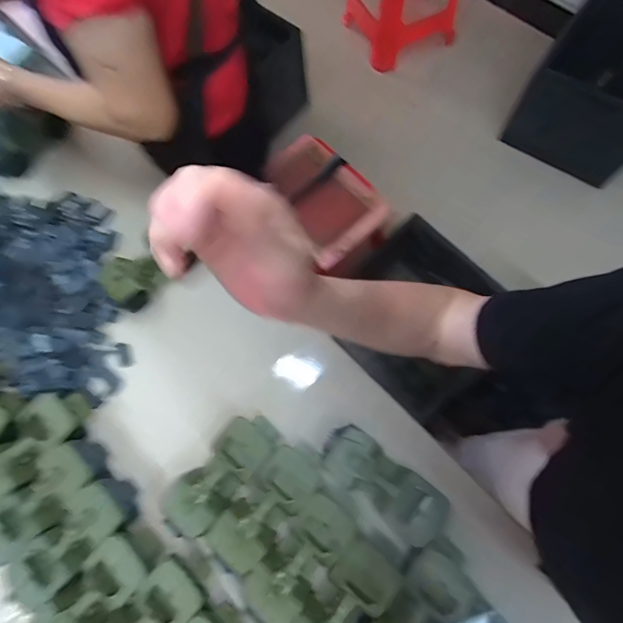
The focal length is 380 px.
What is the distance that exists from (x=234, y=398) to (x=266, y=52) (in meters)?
1.28

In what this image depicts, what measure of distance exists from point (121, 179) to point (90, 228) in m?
0.13

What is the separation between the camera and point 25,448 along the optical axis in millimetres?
581

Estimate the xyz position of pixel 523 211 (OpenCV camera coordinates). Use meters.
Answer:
(0.606, -0.287, 1.095)

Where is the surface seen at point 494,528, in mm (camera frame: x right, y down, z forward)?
(266, 314, 555)

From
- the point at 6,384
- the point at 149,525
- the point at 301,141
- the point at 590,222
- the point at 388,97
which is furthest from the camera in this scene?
the point at 388,97

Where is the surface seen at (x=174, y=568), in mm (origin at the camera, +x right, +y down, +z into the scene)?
(-184, 347, 517)

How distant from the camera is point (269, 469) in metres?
0.56

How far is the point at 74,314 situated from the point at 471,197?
163.3 cm

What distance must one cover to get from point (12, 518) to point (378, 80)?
6.333ft

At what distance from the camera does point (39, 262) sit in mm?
683

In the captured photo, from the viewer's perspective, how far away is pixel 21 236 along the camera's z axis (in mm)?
697

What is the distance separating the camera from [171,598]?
50.3cm

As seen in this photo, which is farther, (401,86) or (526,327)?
(401,86)

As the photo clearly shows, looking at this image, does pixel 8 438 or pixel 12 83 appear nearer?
pixel 12 83

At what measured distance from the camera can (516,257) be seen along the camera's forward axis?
51.76 inches

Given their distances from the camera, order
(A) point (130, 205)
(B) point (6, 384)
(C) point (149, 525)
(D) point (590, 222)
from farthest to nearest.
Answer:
(D) point (590, 222)
(A) point (130, 205)
(B) point (6, 384)
(C) point (149, 525)

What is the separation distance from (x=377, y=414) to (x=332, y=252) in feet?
1.40

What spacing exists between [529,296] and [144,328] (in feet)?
1.98

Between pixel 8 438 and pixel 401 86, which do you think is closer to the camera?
pixel 8 438

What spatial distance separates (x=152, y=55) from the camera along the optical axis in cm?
46.4

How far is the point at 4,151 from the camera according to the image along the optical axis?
75.9cm

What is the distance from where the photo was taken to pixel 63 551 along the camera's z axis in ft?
1.77
